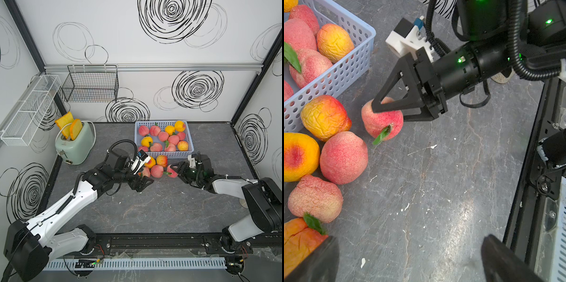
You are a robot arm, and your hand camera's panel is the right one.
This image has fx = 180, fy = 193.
in-plane offset from the tool axis to the orange peach @ 287,249 (inches): left 5 / down 4
the pink peach @ 383,120 lateral side vs the fingertips: left
tool tip to the orange peach @ 287,249 along axis (inches): 3
the pink peach @ 383,120 forward offset from the gripper tips along the gripper's pointing direction (inches): 8
